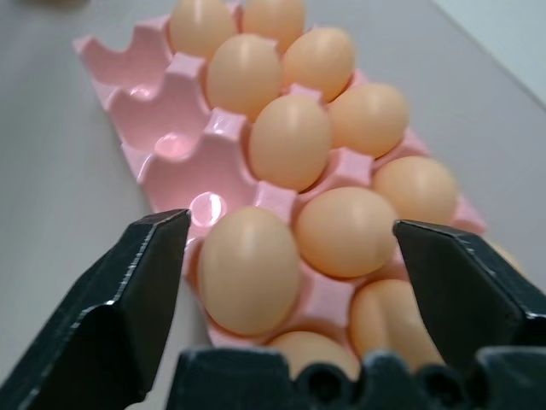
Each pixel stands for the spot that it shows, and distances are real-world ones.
Between the spot at pixel 380,162 and the spot at pixel 316,135, the distance is 4 cm.
The egg at 248,269 lies at roughly 11 cm from the camera.
Checking the spot at pixel 380,162 against the spot at pixel 214,289, the one with less depth is the spot at pixel 214,289.
